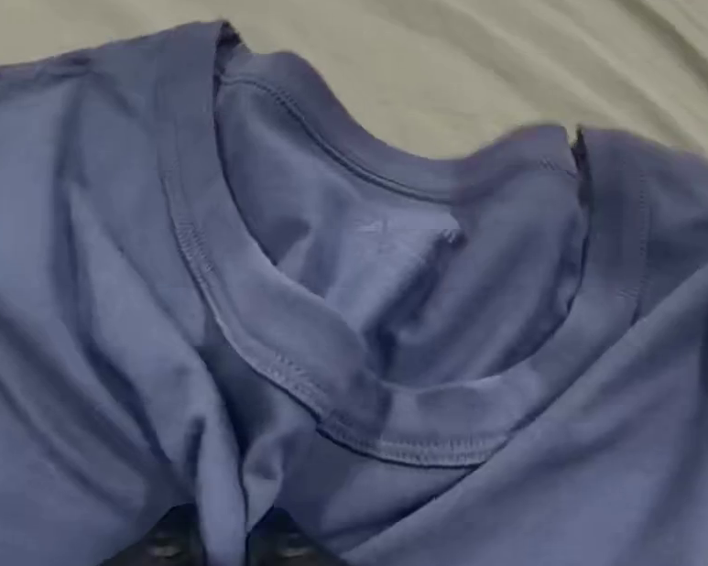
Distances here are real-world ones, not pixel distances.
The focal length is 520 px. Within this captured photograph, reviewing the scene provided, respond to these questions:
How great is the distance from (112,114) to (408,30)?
12.4 centimetres

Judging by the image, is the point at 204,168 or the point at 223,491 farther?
the point at 204,168

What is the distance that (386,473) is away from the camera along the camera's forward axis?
11.1 cm

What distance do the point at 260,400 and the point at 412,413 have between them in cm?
3.5

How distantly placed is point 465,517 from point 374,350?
0.145 ft

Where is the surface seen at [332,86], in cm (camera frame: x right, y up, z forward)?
(-0.5, 6.7, 17.0)

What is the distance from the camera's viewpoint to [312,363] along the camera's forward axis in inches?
4.33

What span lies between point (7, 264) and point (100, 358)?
35 mm

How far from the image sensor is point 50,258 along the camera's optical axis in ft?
0.364

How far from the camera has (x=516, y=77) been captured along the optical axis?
19.0cm

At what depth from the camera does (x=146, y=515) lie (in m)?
0.097

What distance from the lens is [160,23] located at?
18.2cm

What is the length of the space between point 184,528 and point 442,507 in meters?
0.056

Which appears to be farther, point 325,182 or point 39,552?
point 325,182

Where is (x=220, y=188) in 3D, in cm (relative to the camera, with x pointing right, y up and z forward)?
(-3.3, 2.4, 12.5)

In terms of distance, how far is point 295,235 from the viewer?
0.128 metres

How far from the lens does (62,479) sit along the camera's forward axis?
97mm

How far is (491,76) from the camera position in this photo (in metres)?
0.188

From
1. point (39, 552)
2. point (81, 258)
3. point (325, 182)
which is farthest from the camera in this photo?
point (325, 182)

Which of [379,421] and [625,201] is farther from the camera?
[625,201]

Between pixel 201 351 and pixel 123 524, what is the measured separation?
4.2 cm

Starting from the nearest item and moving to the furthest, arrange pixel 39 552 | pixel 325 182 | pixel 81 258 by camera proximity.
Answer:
pixel 39 552 → pixel 81 258 → pixel 325 182

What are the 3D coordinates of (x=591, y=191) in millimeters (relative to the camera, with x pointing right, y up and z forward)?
(74, 27, 151)
